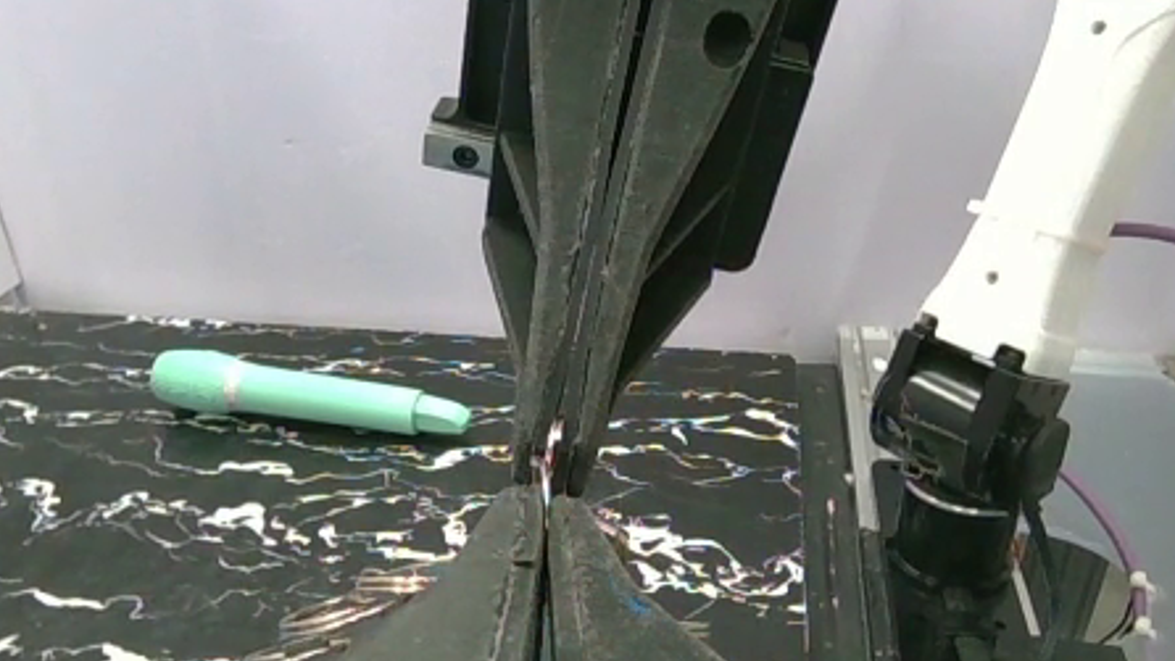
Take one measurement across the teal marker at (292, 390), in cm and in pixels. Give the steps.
True size ≈ 23.4 cm
Endpoints: (150, 375), (467, 410)
Size in the image = sqrt((467 - 150)^2 + (410 - 375)^2) = 319 px
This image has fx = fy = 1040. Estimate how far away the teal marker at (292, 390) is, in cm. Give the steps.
Depth = focal length * true size / size in the image = 1040 * 23.4 / 319 = 76.3 cm
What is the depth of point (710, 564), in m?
0.604
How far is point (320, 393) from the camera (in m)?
0.725
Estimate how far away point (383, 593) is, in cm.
58.5
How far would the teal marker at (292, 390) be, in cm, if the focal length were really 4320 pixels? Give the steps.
Depth = focal length * true size / size in the image = 4320 * 23.4 / 319 = 316.9 cm
